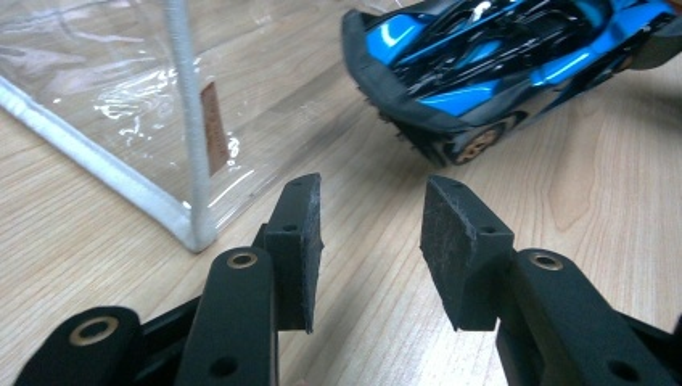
Relative to the camera, the small brown tag at column 214, row 126 sits at a depth of 123 mm.
From the viewpoint of this photo, pixel column 370, row 203 is 166 mm away.
A string stretched from the small brown tag at column 214, row 126 to pixel column 370, row 203 would measure 78 mm.
The estimated depth of pixel column 180, row 155 from the camera is 165 mm.
The distance between the lens and pixel column 34, row 230 is 130 mm.
Seen from the camera, pixel column 409, row 81 lies at a depth of 126 mm.
The straight-line distance between pixel column 34, row 230 and pixel column 409, row 81 is 150 mm.
